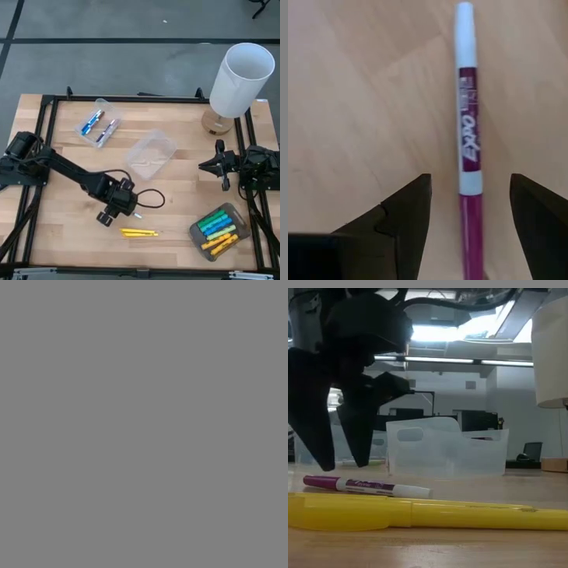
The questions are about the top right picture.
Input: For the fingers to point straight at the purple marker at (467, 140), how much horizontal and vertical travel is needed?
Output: 0.1 centimeters left, then 1.6 centimeters up
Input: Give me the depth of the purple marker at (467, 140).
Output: 11.8 centimeters
